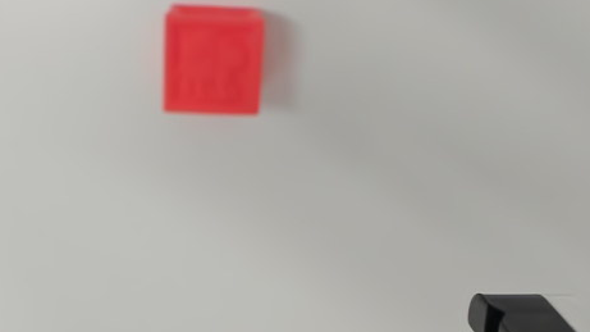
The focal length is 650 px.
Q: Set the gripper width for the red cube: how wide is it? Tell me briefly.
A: It's about 2.1 inches across.
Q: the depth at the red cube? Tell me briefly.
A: The depth is 13.9 inches.
